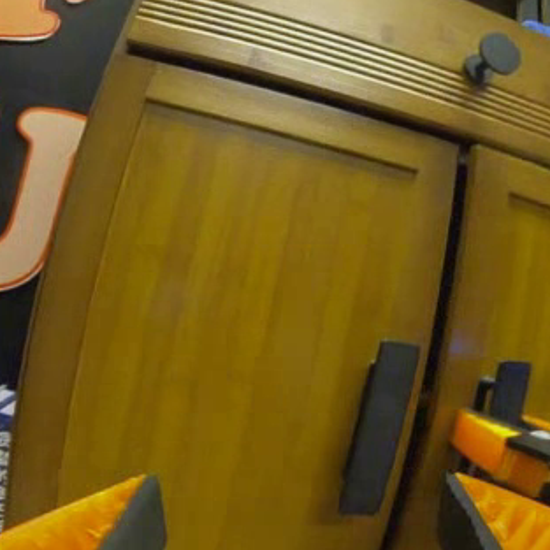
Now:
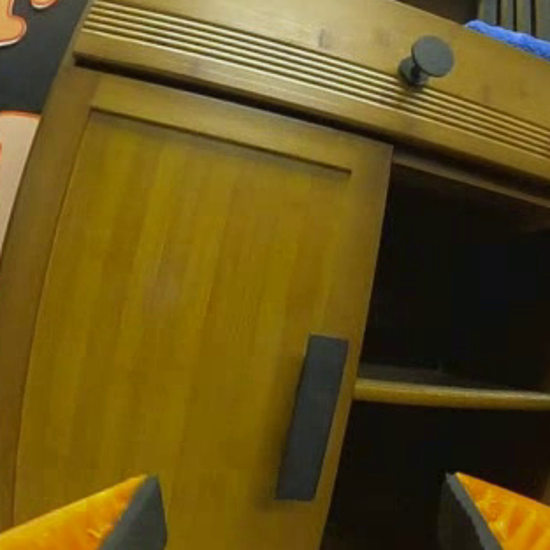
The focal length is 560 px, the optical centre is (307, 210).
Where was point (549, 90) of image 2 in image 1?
out of view
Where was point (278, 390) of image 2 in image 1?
[342, 400]
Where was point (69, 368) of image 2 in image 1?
[120, 376]
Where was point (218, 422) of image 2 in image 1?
[279, 434]
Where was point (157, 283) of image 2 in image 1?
[217, 286]
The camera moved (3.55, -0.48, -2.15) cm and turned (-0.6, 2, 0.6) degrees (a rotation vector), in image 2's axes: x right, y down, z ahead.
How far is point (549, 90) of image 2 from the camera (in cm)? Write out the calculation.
Match in image 1: out of view, so can't triangulate
Depth: about 53.7 cm
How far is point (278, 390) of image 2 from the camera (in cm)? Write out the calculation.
Match in image 1: (342, 400)
Lens distortion: too large to triangulate
Depth: about 40.7 cm
